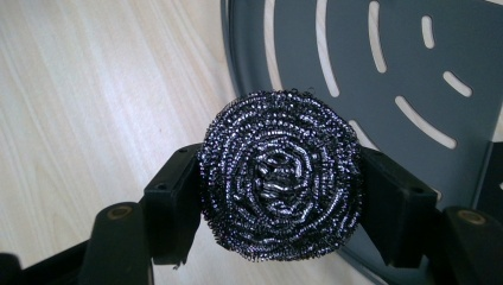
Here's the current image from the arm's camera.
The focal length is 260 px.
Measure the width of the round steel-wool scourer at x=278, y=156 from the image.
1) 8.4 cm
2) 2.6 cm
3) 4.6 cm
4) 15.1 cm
3
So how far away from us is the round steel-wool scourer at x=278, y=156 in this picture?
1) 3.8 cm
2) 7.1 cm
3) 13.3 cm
2
